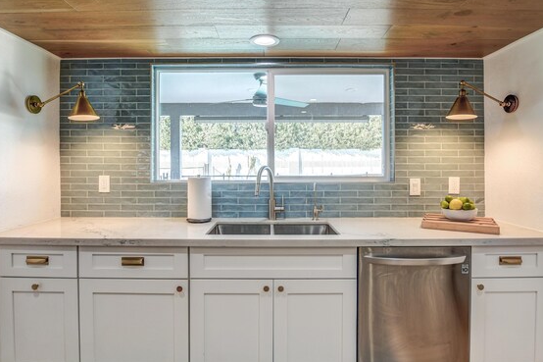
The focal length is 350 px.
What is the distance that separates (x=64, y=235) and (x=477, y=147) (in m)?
2.63

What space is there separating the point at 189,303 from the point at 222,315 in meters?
0.18

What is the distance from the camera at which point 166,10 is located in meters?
1.76

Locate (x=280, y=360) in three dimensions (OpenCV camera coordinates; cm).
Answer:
(5, 93, 180)

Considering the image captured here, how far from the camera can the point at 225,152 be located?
2.55 metres

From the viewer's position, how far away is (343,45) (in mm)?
2245

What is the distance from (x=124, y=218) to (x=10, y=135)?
82 centimetres

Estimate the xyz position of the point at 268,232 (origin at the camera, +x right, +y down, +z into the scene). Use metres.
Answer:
(-0.02, 0.34, 2.34)

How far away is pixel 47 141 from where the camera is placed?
92.6 inches

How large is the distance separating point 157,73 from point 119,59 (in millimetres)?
262

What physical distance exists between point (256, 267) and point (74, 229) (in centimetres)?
110

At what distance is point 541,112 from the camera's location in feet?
6.42

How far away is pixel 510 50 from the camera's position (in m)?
2.20

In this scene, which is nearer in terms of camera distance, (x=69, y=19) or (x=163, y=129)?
(x=69, y=19)

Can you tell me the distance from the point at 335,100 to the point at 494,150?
3.63 ft

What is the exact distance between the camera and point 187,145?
2550 millimetres

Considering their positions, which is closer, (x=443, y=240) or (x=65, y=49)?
(x=443, y=240)

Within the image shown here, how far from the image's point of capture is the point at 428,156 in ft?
8.06

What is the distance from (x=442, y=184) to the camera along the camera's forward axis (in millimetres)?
2450

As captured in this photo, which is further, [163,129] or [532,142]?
[163,129]

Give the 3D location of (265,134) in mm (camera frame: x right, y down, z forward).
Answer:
(-46, -330, 2541)
